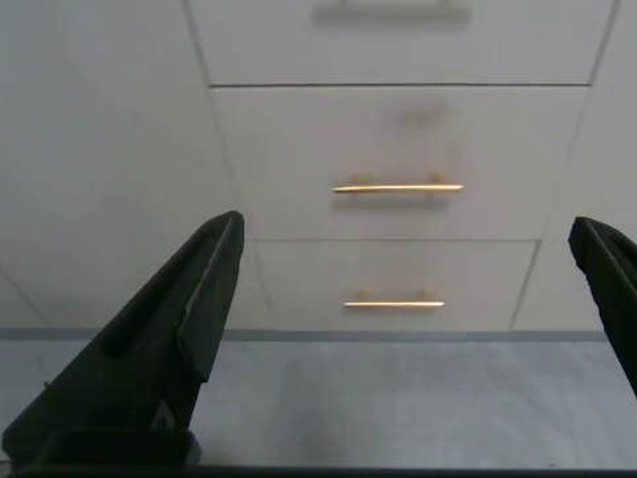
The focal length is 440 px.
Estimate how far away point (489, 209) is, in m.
0.523
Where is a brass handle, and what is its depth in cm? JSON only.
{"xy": [364, 303], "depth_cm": 62.5}
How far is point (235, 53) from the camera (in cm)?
39.4
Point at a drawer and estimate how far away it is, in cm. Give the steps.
Position in the image: (282, 41)
Endpoints: (202, 42), (599, 42)
Span in pixels = 599 − 202 = 397 px
True span ≈ 35.6 cm
Distance = focal length × true span / span in pixels = 440 × 35.6 / 397 = 39.5 cm
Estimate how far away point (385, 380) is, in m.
0.743
